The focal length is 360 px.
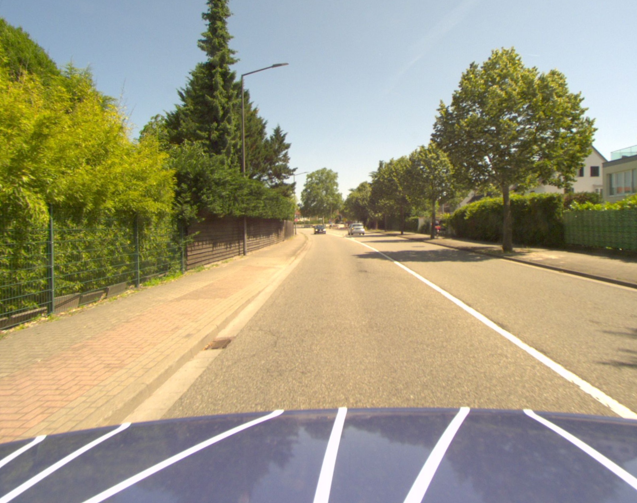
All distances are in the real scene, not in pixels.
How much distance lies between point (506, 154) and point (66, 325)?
15373mm

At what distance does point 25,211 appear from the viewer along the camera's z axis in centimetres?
576

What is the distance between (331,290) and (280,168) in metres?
22.7

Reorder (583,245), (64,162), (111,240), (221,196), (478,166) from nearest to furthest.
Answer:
(64,162), (111,240), (221,196), (583,245), (478,166)

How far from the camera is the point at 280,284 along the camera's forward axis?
10.5 metres

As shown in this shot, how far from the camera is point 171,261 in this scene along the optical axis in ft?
37.5

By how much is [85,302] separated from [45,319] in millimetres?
1918

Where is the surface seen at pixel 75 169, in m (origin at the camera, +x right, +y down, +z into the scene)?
(-4.25, -1.46, 6.61)

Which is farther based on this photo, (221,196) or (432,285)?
(221,196)

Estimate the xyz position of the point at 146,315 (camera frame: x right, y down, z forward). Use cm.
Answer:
(-303, 113, 676)

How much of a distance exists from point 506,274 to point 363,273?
4295 mm

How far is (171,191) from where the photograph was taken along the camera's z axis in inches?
400

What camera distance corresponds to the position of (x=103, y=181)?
23.7ft

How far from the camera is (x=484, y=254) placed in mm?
15104

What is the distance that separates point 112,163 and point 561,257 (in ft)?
49.2

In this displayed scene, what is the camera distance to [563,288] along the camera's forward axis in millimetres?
8016

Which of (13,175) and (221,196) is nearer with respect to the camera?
(13,175)

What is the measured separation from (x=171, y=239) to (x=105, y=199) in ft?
10.5

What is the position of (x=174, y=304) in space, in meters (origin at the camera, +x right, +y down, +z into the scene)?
(-2.96, 1.07, 7.84)

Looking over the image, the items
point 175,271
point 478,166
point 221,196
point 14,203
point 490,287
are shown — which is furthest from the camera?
point 478,166

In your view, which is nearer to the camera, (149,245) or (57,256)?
(57,256)

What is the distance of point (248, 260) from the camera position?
16.3m

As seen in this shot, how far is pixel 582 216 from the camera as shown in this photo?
1425 cm
